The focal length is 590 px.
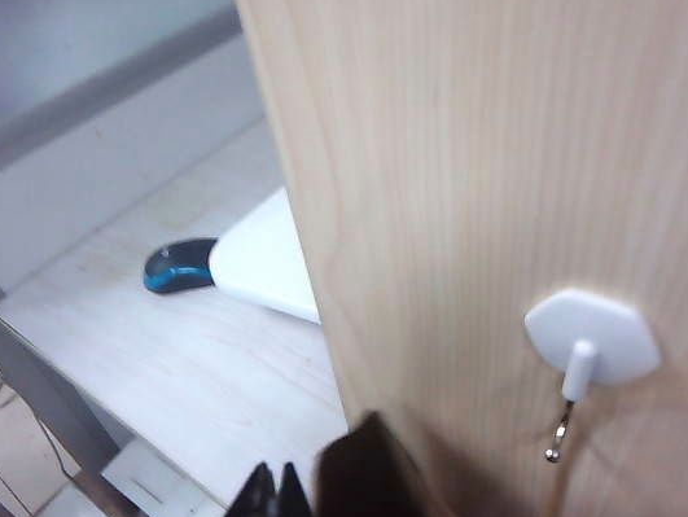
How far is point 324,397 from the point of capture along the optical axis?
0.469 meters

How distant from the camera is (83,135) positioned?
2.144ft

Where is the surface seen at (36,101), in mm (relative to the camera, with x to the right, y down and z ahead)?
(-319, -163, 605)

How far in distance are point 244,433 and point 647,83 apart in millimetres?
409

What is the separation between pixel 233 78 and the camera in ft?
2.627

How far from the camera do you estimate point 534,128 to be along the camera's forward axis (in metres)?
0.122

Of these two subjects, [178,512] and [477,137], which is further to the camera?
[178,512]

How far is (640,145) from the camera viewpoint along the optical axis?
0.113 meters

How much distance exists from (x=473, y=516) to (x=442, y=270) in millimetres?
133

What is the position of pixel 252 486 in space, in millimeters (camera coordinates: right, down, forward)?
(-13, 33, 87)

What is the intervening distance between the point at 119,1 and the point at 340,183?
0.603 m

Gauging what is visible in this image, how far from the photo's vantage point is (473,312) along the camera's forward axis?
0.553 feet

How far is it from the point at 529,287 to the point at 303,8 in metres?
0.087

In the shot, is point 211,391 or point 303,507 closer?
point 303,507

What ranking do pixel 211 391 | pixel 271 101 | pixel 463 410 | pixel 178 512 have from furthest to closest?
pixel 178 512 > pixel 211 391 > pixel 463 410 > pixel 271 101

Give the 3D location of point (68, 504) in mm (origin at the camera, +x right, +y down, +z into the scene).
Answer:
(-325, 290, 699)

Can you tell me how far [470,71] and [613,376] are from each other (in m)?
0.083

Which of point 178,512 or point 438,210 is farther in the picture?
point 178,512

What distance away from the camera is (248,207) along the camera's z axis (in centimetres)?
68.4

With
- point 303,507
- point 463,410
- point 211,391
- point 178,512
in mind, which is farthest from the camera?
point 178,512

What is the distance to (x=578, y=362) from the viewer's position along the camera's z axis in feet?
0.485

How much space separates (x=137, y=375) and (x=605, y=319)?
1.503 feet

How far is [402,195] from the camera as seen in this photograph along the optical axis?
0.154 m
